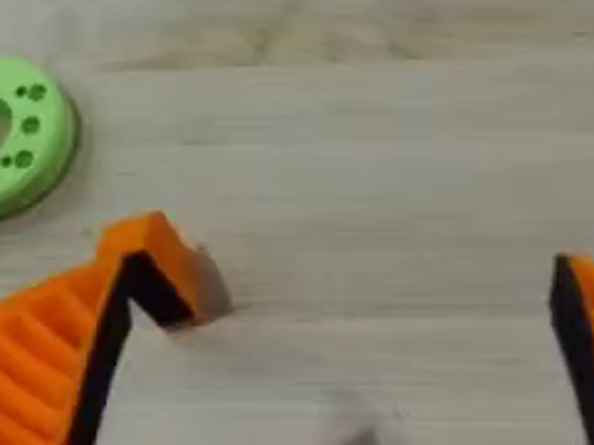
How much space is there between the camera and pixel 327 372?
15.85 inches

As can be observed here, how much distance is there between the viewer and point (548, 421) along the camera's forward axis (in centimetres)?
37.9

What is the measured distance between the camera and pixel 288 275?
42.5cm

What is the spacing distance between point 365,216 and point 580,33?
14.6 cm

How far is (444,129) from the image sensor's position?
44.3 centimetres

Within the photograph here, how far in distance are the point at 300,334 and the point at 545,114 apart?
16.1cm

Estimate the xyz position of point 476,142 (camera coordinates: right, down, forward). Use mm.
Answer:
(87, -39, 437)

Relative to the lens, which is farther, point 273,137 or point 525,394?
point 273,137

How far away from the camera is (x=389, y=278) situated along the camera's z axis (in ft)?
1.366

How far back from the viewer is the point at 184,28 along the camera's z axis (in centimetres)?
49.3

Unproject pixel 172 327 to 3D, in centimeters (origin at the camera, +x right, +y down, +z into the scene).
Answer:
(-5.8, 4.9, 42.2)

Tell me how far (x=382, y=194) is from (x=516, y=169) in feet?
0.212

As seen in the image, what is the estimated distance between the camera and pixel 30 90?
46.7 centimetres

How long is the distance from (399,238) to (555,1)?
0.506ft

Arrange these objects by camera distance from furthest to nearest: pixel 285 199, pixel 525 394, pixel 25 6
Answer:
pixel 25 6 → pixel 285 199 → pixel 525 394

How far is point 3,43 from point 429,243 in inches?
10.41

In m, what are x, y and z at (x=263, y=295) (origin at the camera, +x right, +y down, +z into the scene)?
(-0.015, 0.034, 0.423)

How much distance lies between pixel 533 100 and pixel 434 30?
6.5cm

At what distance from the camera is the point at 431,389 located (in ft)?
1.287

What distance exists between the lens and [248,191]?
17.56 inches

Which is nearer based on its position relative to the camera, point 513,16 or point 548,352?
point 548,352

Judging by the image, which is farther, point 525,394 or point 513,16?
point 513,16

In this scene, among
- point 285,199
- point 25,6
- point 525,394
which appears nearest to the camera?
point 525,394
